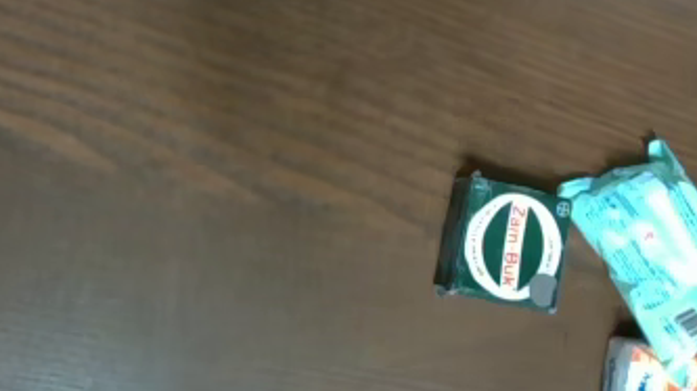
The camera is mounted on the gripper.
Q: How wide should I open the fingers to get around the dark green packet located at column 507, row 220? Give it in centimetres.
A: Looks like 6.5 cm.
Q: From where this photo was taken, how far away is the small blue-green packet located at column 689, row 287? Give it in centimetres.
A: 37.3 cm from the camera.
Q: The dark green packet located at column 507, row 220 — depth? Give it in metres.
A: Somewhere near 0.358 m.
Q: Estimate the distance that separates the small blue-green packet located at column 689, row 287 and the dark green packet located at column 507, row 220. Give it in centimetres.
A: Close to 11.1 cm.
